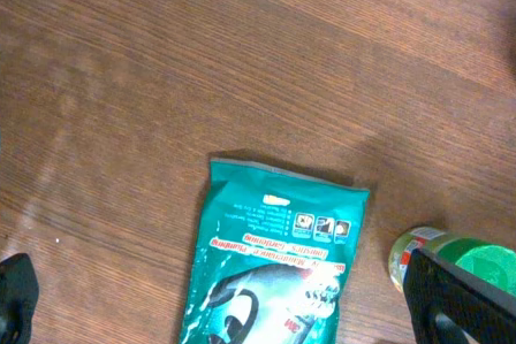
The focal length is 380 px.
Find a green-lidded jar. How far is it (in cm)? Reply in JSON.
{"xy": [482, 257], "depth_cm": 25.6}
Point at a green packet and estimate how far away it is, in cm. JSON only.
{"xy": [282, 216], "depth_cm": 31.2}
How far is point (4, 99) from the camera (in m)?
0.334
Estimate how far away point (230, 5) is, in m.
0.352
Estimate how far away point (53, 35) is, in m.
0.341
